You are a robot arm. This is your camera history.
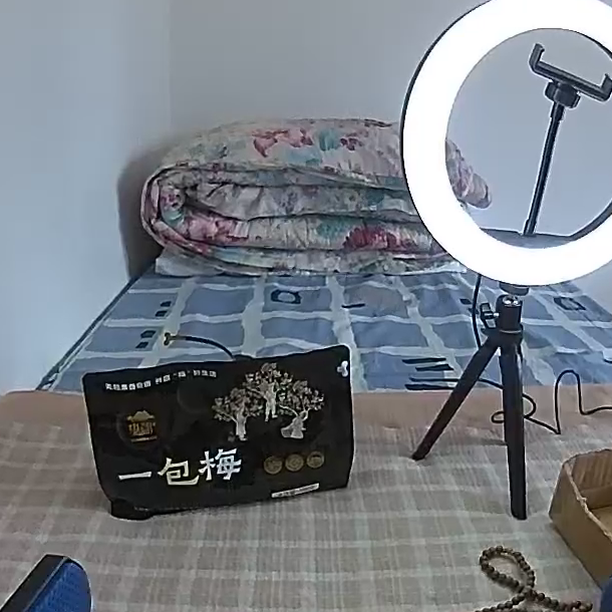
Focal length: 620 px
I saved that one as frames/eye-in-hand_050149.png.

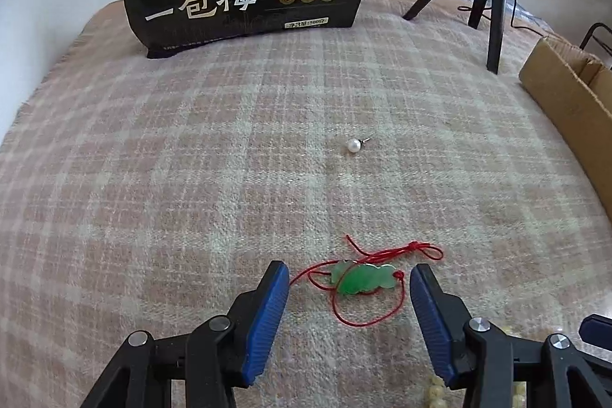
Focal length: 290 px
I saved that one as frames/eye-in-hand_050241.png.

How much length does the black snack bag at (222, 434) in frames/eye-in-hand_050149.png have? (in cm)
23.4
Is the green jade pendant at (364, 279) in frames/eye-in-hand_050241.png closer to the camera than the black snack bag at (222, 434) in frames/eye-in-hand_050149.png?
Yes
